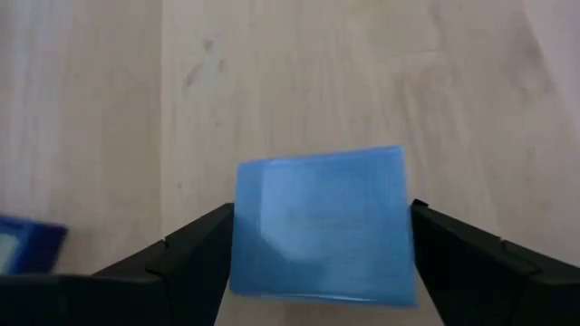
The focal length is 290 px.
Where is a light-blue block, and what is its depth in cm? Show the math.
Pixel: (323, 245)
Edges: (234, 226), (410, 226)
Size in the image = 410 - 234 = 176 px
Real size: about 5.5 cm
Distance = focal length * real size / size in the image = 290 * 5.5 / 176 = 9.1 cm
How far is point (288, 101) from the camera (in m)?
0.132
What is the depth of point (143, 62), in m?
0.138
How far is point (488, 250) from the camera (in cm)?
6.7
